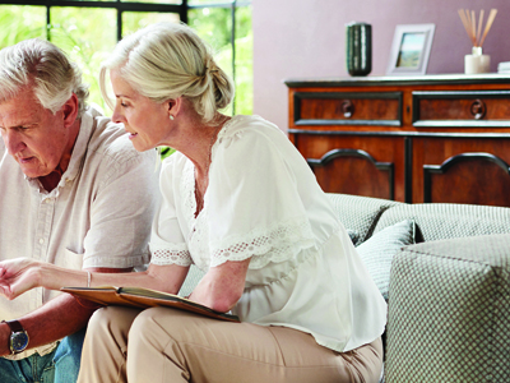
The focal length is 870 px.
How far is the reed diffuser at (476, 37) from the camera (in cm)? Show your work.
Edges: (476, 10), (477, 74)
Real span ≈ 27.1 cm
Span in pixels = √((477 - 476)² + (74 - 10)²) = 64 px
Depth = focal length · real span / span in pixels = 870 · 27.1 / 64 = 368.4 cm
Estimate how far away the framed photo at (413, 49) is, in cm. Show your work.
Edges: (410, 24), (410, 74)
Real span ≈ 22.6 cm
Span in pixels = 74 - 24 = 50 px
Depth = focal length · real span / span in pixels = 870 · 22.6 / 50 = 393.2 cm
